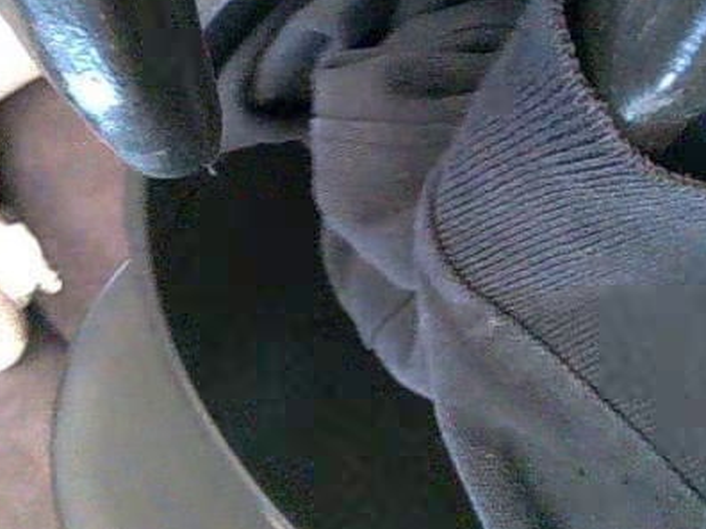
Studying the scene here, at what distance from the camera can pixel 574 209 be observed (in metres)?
0.093

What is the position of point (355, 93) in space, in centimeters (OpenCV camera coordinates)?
(0.1, -3.9, 15.8)

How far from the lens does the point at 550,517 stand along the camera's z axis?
130 millimetres

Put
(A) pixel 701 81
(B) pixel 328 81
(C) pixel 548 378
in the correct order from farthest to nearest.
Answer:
(B) pixel 328 81 → (C) pixel 548 378 → (A) pixel 701 81

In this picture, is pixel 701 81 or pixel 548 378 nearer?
pixel 701 81

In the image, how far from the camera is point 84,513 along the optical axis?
14.04 inches

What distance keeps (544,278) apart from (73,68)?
70 millimetres

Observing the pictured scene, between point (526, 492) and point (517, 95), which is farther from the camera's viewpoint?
point (526, 492)

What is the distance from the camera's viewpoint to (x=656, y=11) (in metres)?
0.066

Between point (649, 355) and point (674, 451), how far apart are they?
1.8 cm

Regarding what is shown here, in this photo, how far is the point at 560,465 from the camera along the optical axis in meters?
0.122

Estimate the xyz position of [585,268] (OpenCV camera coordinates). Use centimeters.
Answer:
(3.3, 0.0, 10.1)

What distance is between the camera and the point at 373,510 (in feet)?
1.001

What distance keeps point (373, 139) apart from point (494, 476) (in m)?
0.074

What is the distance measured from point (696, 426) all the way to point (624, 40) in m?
0.065

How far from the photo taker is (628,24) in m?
0.070

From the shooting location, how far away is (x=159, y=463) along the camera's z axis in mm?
350

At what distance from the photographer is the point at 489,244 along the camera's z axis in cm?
10.6

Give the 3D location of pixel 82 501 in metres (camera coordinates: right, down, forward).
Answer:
(-0.131, 0.115, 0.358)

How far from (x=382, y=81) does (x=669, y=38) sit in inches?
3.74

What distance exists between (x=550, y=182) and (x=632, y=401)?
4.0cm

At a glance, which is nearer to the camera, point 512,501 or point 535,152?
point 535,152

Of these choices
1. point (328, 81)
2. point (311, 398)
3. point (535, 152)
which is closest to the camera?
point (535, 152)
